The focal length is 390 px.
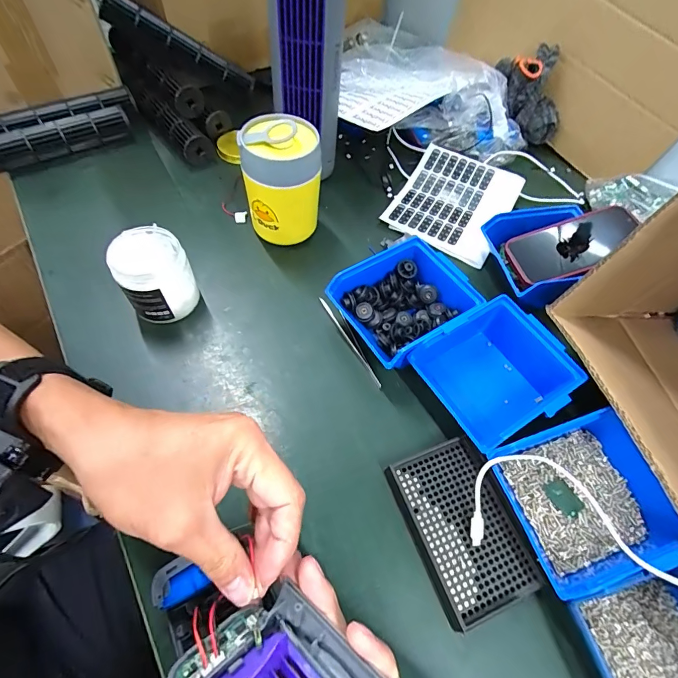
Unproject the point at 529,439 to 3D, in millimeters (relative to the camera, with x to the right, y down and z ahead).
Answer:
(166, 87, 337)

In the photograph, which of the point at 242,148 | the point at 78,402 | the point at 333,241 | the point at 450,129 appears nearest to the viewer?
the point at 78,402

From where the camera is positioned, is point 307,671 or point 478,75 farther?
point 478,75

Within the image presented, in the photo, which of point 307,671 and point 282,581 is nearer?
point 307,671

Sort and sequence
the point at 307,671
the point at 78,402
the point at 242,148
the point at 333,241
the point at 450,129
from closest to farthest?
the point at 307,671
the point at 78,402
the point at 242,148
the point at 333,241
the point at 450,129

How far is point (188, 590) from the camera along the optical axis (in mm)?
266

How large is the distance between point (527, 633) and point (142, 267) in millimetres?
480

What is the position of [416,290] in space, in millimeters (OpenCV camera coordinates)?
(94, -59, 471)

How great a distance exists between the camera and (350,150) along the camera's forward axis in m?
0.669

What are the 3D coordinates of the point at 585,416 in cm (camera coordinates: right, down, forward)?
(22.2, 7.0, 34.8)

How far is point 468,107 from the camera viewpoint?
0.579m

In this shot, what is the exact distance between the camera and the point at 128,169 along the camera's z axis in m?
0.592

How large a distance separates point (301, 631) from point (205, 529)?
0.262 ft

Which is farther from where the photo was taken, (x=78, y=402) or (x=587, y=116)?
(x=587, y=116)

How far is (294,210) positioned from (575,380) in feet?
1.186

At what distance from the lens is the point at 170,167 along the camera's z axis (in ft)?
1.951

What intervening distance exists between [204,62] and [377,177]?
352 mm

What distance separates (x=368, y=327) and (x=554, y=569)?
0.284 meters

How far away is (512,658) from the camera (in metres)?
0.308

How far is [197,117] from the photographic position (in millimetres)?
611

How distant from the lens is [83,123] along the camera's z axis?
1.887 feet

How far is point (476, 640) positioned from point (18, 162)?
2.570 feet

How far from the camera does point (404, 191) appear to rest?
23.49 inches
